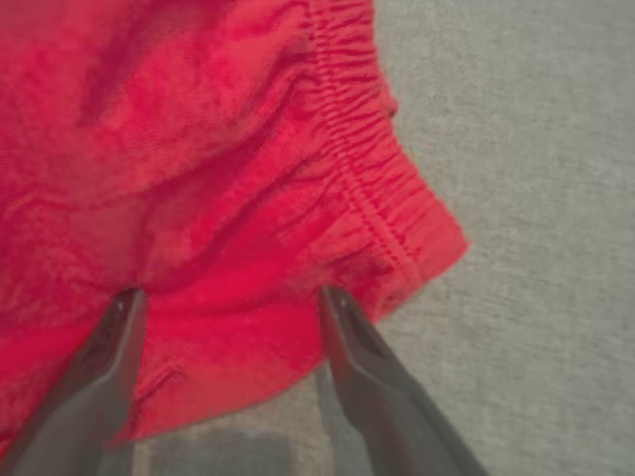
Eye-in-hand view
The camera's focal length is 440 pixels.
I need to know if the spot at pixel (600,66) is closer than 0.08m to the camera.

no

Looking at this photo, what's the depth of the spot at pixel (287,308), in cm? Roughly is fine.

approx. 11cm

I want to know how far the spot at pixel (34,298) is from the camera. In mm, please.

approx. 87mm

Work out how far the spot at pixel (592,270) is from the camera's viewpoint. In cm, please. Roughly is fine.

approx. 14cm

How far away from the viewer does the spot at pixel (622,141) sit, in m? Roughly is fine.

approx. 0.17m

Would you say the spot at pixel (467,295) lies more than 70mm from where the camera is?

yes

